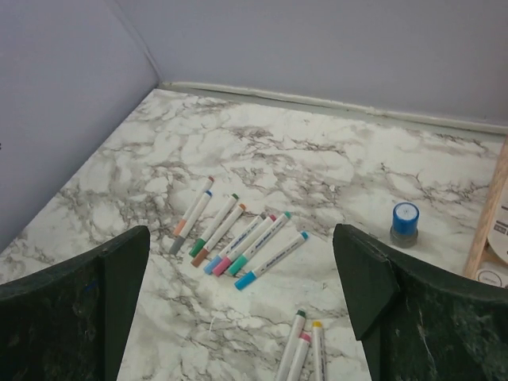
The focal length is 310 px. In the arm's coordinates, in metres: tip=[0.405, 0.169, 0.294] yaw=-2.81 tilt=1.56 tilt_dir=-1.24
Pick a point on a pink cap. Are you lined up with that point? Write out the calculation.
Pink cap: at (225, 263)
Spot straight below the gripper: (325, 351)
Offset right in the image ~ -0.126 m
Offset up in the image ~ 0.126 m
Image right, in the arm's axes = (cos(yaw), sin(yaw)) = (cos(-2.81), sin(-2.81)) = (-0.946, -0.326)
Image up, in the arm's axes = (-sin(yaw), cos(yaw)) = (0.326, -0.946)
Move = offset right * image right + offset up * image up = -0.126 * (-0.946, -0.326) + 0.126 * (0.326, -0.946) = (0.160, -0.078) m
Target = tip + move = (0.405, 0.169) + (0.160, -0.078) = (0.565, 0.091) m
Length of the move = sqrt(0.160**2 + (-0.078)**2) = 0.178 m
Lined up (within 0.02 m)? 0.178 >= 0.02, so no
